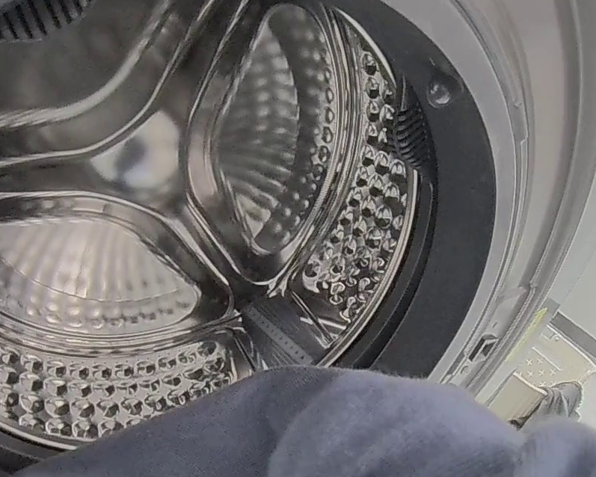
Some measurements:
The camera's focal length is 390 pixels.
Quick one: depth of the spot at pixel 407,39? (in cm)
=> 12.4
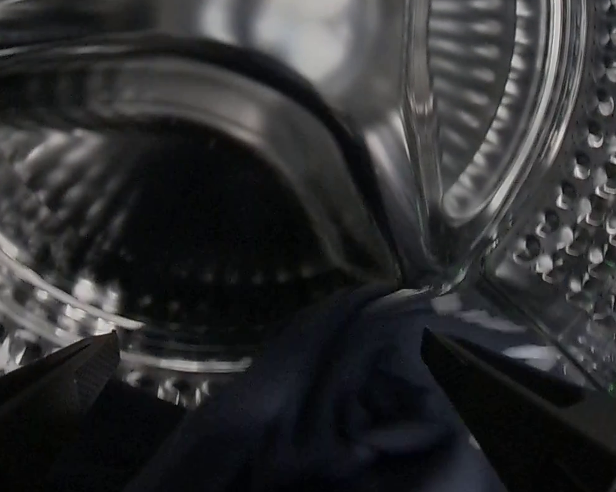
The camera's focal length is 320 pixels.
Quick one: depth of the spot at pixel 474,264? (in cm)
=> 27.3
